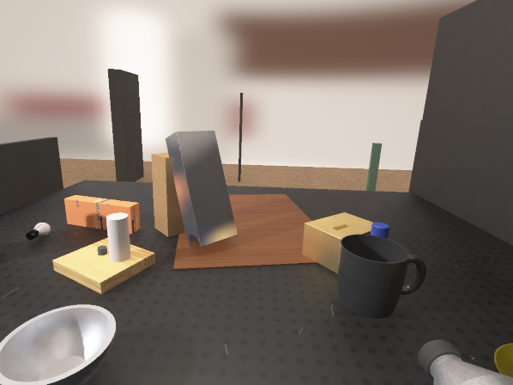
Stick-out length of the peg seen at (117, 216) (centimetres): 6cm
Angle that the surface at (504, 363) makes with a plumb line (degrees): 50°
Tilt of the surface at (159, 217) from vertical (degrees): 0°
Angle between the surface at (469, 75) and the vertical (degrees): 0°
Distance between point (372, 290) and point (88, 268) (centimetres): 36cm
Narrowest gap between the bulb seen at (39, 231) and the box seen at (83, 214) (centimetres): 4cm
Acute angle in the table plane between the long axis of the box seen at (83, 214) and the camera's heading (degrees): 78°
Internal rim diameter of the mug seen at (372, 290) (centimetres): 7cm
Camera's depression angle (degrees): 16°
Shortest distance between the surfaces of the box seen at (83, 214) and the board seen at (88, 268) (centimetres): 5cm
